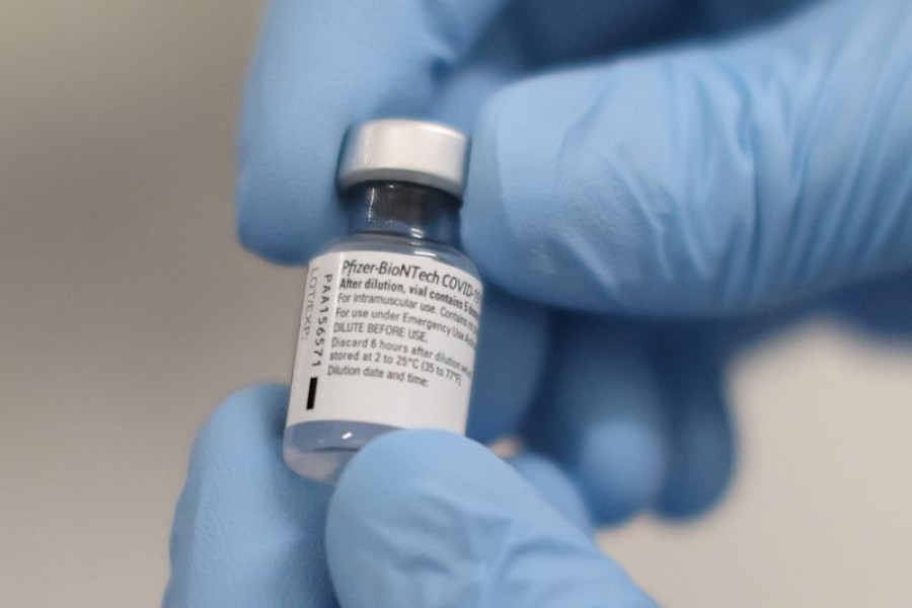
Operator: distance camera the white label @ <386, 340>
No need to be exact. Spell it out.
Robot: Six inches
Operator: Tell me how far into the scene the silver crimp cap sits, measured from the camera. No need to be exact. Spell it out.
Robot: Six inches
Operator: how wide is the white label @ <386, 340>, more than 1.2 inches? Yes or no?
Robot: No
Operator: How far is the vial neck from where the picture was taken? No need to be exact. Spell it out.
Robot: Six inches
